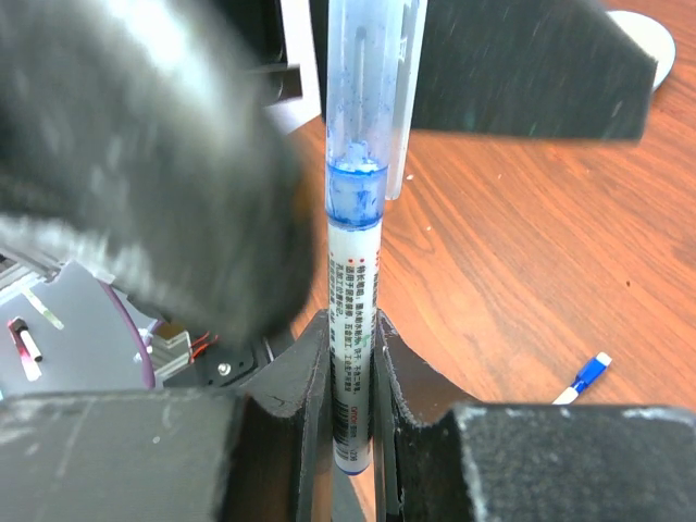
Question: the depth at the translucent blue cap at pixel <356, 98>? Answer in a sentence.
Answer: In camera coordinates, the translucent blue cap at pixel <356, 98> has a depth of 7 cm.

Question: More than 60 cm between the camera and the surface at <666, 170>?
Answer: No.

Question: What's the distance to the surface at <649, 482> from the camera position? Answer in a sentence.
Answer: The scene depth at the surface at <649, 482> is 3 cm.

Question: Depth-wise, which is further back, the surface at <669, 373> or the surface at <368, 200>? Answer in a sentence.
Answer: Of the surface at <669, 373> and the surface at <368, 200>, the camera is farther from the surface at <669, 373>.

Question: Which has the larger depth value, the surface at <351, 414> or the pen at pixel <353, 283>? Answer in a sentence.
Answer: As for the surface at <351, 414> and the pen at pixel <353, 283>, the farther away is the surface at <351, 414>.

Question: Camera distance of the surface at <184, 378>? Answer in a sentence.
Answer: In this image, the depth of the surface at <184, 378> is roughly 49 cm.

